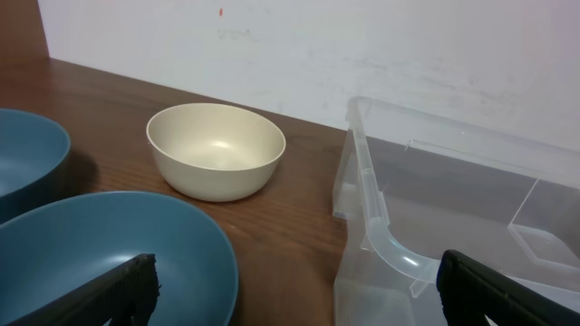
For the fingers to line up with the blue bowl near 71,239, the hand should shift 18.2 cm to the left.
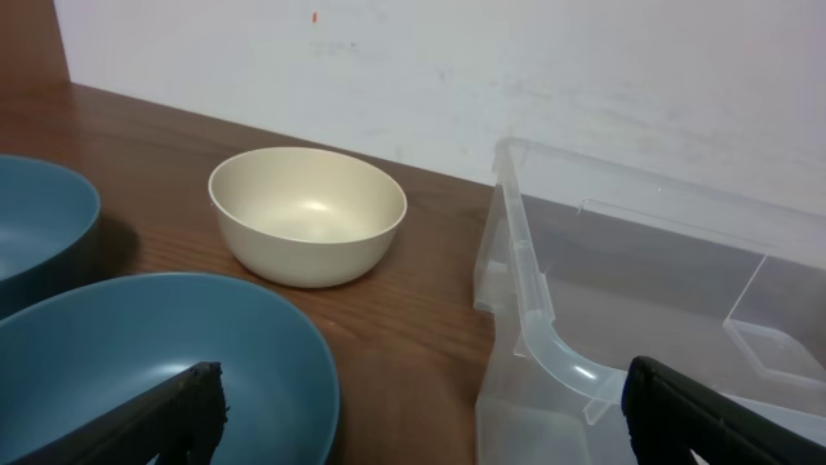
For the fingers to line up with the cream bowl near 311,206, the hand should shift 10.9 cm to the left.
